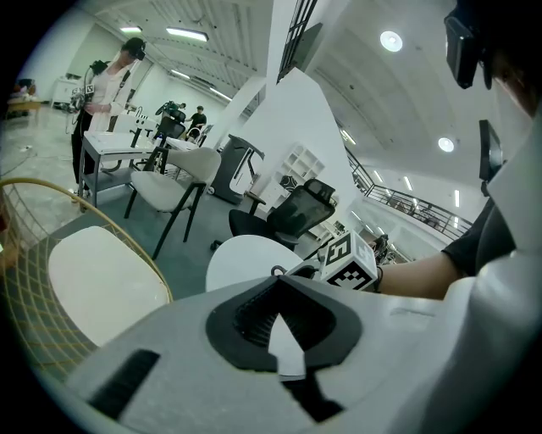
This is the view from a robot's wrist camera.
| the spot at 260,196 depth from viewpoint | 3.00 m |
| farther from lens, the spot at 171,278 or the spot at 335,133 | The spot at 335,133 |
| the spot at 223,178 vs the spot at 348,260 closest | The spot at 348,260 |
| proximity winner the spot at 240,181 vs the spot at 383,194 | The spot at 240,181 |
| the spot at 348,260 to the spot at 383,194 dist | 6.24 m |
